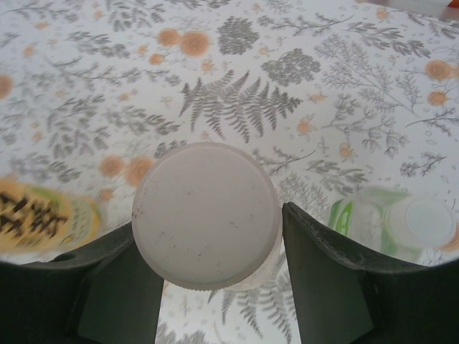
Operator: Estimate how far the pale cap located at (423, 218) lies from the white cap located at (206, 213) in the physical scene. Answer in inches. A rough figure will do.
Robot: 6
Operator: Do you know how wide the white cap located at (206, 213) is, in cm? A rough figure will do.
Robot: 5
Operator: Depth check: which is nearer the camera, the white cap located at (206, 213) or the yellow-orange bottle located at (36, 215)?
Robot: white cap
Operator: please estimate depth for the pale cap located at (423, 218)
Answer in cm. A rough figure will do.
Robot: 17
